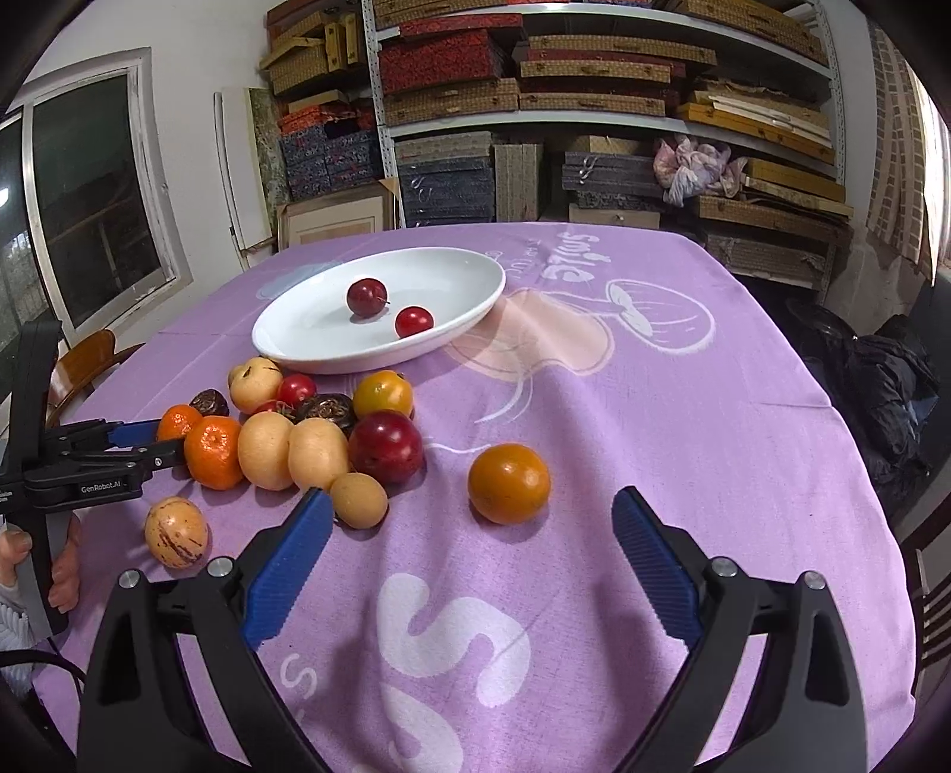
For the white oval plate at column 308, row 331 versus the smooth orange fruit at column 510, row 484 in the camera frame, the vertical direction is up.
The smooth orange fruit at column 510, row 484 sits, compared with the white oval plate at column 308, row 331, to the right in the photo.
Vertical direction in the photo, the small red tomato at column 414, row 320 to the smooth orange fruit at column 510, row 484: down.
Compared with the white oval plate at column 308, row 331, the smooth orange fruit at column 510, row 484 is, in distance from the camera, closer.
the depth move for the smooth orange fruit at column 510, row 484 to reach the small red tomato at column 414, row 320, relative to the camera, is farther
